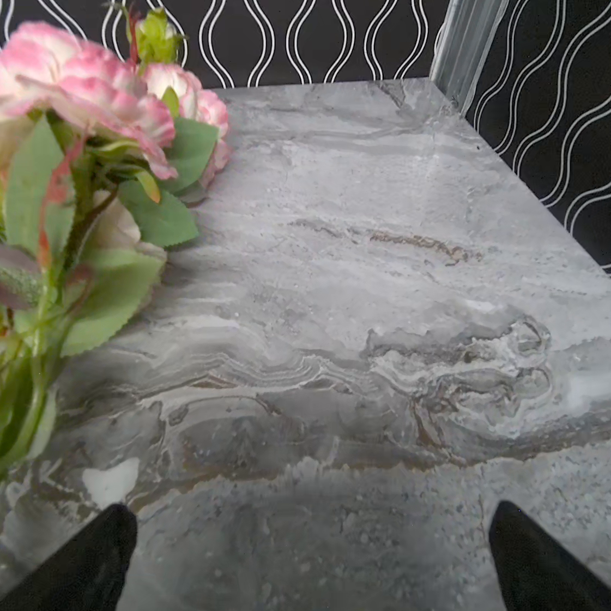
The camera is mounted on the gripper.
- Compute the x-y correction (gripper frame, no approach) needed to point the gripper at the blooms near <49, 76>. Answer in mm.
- The gripper should go 98 mm to the left and 102 mm up.
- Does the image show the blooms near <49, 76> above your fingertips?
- Yes.
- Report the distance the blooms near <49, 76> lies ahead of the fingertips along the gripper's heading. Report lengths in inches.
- 3.7 in from the fingertips.
